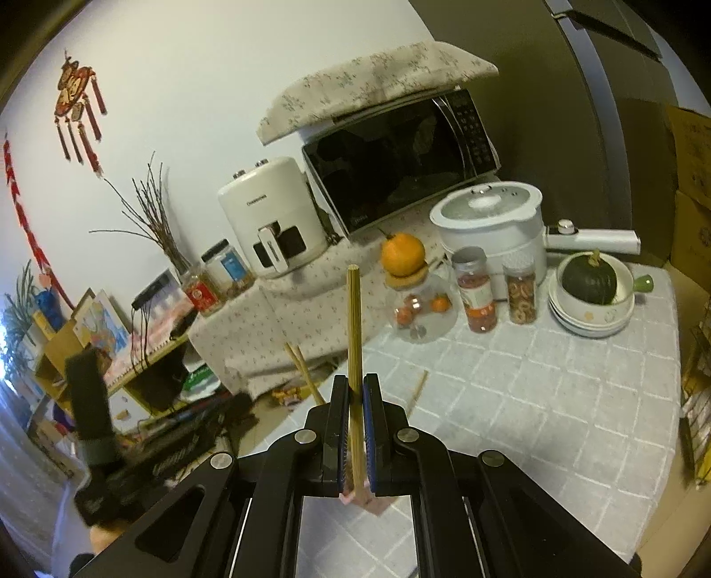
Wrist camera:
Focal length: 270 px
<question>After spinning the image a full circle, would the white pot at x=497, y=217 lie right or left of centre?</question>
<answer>right</answer>
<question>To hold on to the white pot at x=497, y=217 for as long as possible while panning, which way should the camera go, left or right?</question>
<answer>right</answer>
